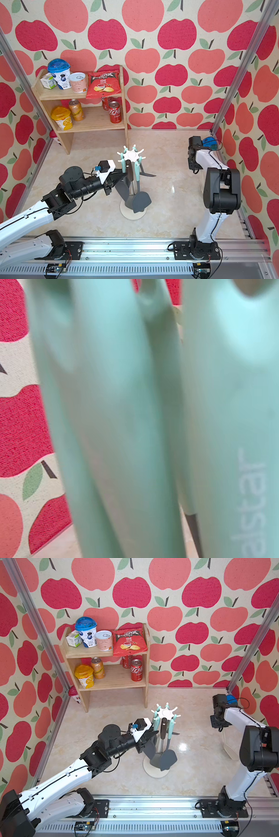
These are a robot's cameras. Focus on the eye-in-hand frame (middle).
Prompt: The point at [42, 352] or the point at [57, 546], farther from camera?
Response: the point at [57, 546]

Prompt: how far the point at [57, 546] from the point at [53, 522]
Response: around 55 mm

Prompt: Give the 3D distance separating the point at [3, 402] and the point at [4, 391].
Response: around 18 mm

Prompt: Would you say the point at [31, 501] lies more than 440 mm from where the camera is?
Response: yes

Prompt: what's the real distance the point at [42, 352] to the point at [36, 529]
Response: around 661 mm

